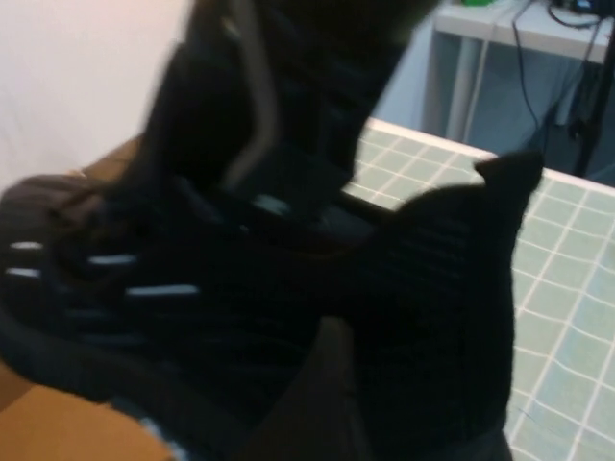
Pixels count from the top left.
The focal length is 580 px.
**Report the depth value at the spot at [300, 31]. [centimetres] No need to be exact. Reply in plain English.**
In camera coordinates, the spot at [300, 31] has a depth of 14 cm.

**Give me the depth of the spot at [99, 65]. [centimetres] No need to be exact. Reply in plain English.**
The range from the camera to the spot at [99, 65] is 60 cm.

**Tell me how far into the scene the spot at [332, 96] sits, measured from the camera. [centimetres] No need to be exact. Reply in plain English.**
The distance from the camera to the spot at [332, 96] is 14 cm.

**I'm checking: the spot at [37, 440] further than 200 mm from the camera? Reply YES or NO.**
YES.

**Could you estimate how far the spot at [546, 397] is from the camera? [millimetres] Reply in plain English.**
The estimated depth of the spot at [546, 397] from the camera is 444 mm.

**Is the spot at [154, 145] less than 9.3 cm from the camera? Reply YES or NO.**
NO.

